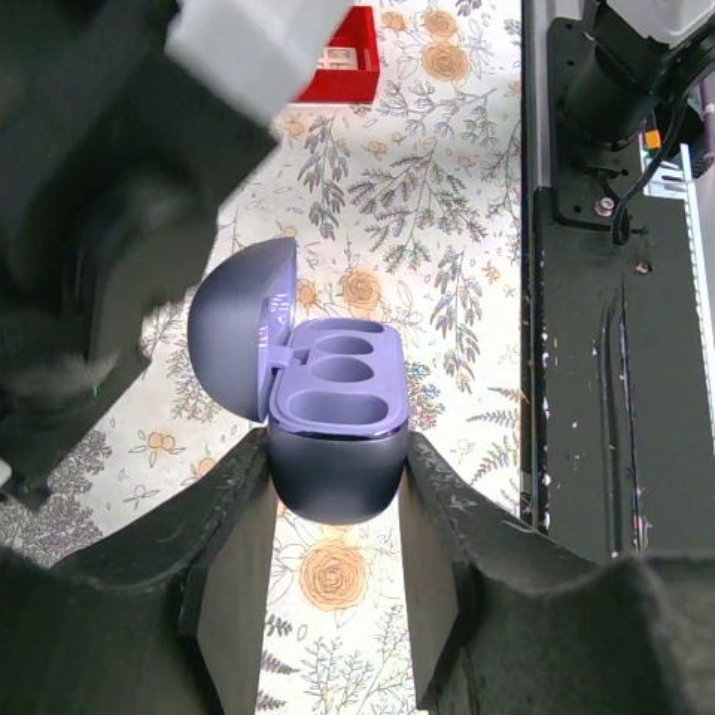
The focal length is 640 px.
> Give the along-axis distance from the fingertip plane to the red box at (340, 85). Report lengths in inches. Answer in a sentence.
The forward distance from the fingertips along the tool axis to the red box at (340, 85) is 15.1 in.
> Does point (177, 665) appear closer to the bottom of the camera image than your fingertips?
Yes.
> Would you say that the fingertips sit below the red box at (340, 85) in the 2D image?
Yes.
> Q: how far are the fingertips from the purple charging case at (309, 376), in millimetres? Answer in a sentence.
The gap from the gripper tips to the purple charging case at (309, 376) is around 28 mm.
